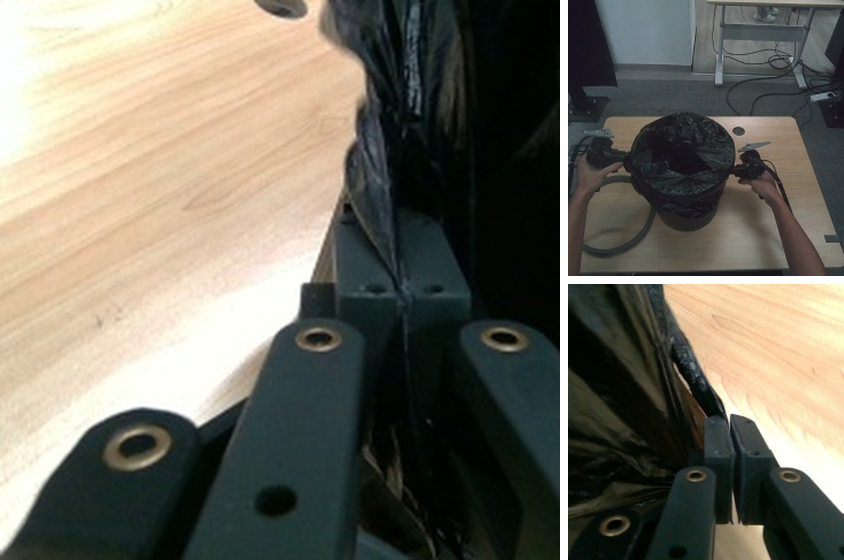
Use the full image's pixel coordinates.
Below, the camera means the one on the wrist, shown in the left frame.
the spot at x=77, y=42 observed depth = 0.393 m
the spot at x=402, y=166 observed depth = 0.115 m
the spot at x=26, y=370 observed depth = 0.260 m
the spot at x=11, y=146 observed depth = 0.330 m
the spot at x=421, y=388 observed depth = 0.085 m
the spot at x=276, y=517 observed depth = 0.051 m
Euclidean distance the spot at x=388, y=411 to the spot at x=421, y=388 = 0.008 m
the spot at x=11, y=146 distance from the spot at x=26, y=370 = 0.141 m
